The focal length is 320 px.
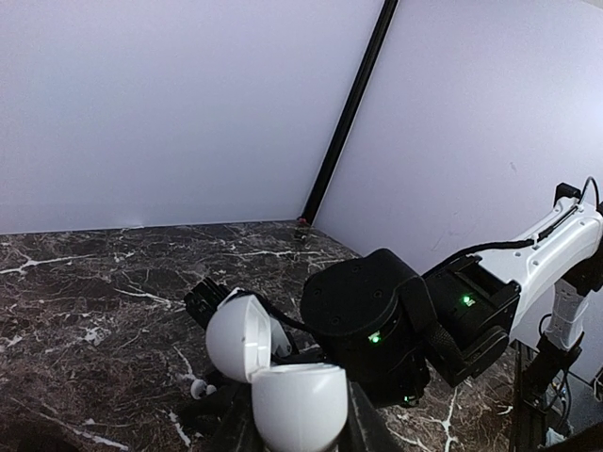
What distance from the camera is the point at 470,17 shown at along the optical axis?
690 mm

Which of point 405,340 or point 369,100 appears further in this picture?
point 369,100

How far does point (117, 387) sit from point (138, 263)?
9.37 inches

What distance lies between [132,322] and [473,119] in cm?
86.8

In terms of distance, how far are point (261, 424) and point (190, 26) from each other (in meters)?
0.598

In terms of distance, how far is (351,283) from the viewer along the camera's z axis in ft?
0.592

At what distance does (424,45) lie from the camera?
2.591 ft

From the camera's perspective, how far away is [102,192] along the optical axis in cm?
50.3

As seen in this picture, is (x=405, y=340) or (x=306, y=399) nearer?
(x=306, y=399)

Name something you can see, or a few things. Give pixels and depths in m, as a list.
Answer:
- white charging case (292, 405): 0.065 m
- small white bud (198, 388): 0.295 m

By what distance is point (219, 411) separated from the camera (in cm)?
21.1

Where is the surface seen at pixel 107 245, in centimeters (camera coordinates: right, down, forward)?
(-30.1, 2.9, 46.4)

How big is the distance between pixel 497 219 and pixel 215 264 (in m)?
0.677

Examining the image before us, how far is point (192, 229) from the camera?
643 mm

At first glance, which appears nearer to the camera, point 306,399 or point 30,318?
point 306,399

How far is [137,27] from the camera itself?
40.7cm

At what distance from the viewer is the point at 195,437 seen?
239 mm

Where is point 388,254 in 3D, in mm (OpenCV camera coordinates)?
(57, 16, 187)
